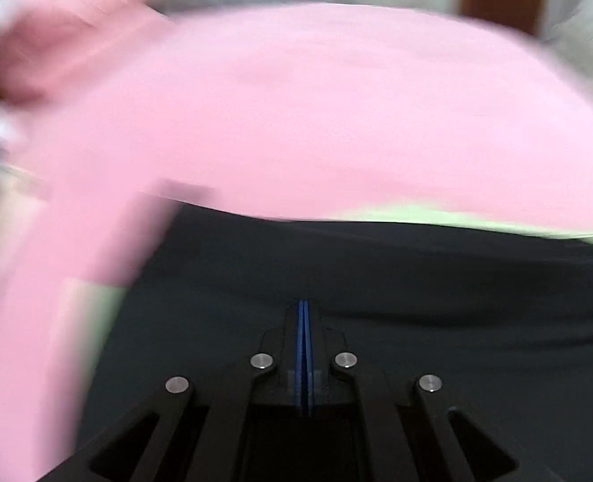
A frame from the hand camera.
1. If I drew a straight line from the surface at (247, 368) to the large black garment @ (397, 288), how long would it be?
Approx. 8.1 cm
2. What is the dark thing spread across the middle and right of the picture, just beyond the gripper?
A piece of black fabric
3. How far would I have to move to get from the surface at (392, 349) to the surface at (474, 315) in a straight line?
Approx. 4.8 cm
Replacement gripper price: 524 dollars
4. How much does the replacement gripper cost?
The replacement gripper costs 524 dollars.
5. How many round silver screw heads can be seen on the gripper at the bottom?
There are four round silver screw heads on the gripper.
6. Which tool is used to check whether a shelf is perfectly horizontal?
A spirit level
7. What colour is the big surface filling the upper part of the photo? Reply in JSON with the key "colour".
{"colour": "pink"}
